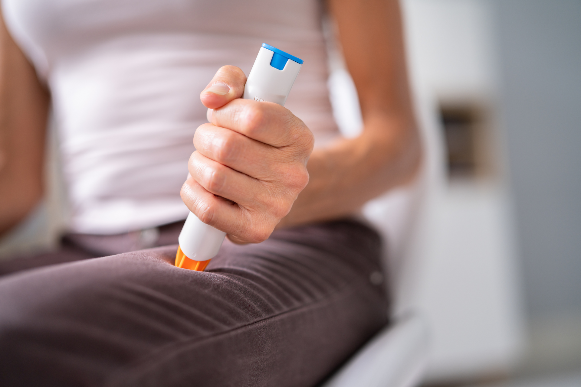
* **the autoinjector pen seen at (x=255, y=88) breadth:** 2.5 cm
* **the blue cap measured length:** 2.5 cm
* **longest side of the autoinjector pen seen at (x=255, y=88):** 14.2 cm
